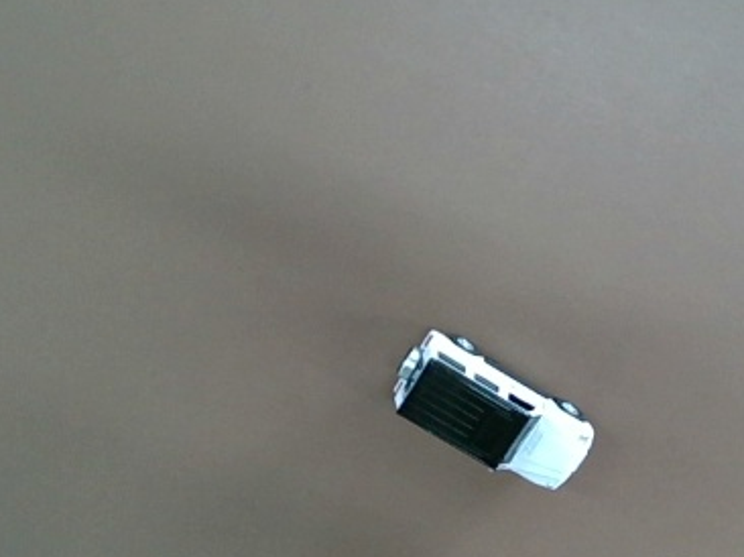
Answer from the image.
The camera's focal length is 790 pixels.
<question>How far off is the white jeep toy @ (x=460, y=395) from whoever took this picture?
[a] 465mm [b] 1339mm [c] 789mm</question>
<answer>a</answer>
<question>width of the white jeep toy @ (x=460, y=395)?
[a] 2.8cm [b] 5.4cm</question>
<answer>b</answer>
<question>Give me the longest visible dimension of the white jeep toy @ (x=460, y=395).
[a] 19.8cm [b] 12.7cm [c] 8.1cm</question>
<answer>b</answer>
